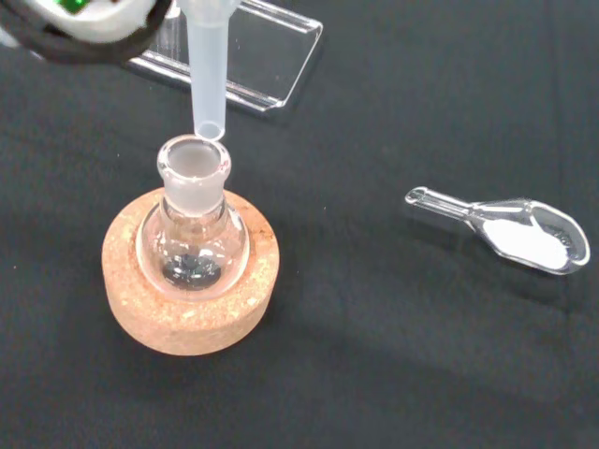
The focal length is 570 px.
> in the picture how much farther away the spot at pixel (547,59) is than the flask at (194,225)
9.0 in.
> Does the spot at pixel (169,129) or the spot at pixel (56,395) sit farther from the camera?
The spot at pixel (169,129).
> Estimate how far from the lens the spot at pixel (347,408) is.
10.4 in.
> Guess how far the spot at pixel (436,199) is from the lens.
12.9 in.
> Verify: the spot at pixel (165,53) has smaller depth from the camera than the spot at pixel (149,420). Yes or no?
No.
